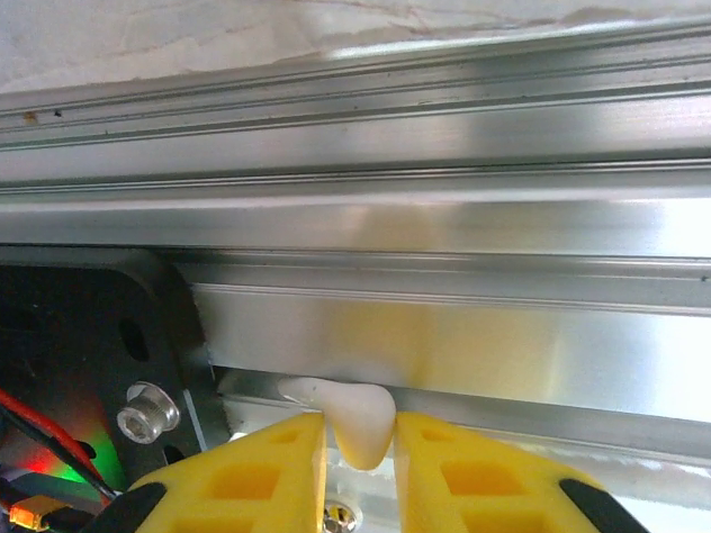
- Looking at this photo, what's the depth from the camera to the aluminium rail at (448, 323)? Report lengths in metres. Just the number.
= 0.078
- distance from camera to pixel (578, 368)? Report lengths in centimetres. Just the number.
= 7.4
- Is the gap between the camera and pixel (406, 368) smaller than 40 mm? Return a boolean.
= false
